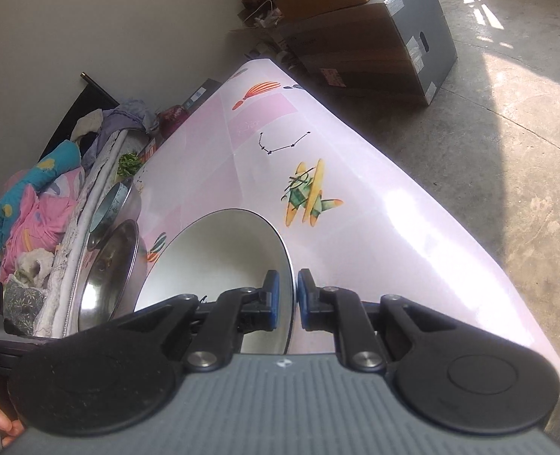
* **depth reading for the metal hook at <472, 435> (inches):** can't see any metal hook
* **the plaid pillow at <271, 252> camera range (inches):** not visible
* **pixel of the plate:** <220, 266>
* **table pixel:** <373, 226>
